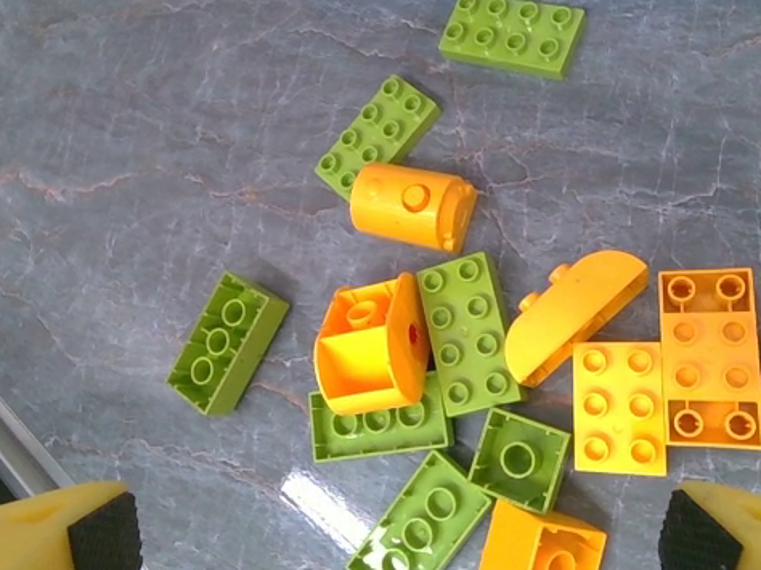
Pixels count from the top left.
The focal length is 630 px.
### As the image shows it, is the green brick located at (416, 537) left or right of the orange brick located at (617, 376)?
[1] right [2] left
[2]

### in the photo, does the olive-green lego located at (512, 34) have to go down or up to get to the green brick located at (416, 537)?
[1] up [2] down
[2]

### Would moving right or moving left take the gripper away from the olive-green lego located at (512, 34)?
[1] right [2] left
[2]

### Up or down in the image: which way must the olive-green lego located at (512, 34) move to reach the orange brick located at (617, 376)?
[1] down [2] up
[1]

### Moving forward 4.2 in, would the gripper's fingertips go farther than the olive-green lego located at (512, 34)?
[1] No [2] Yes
[1]

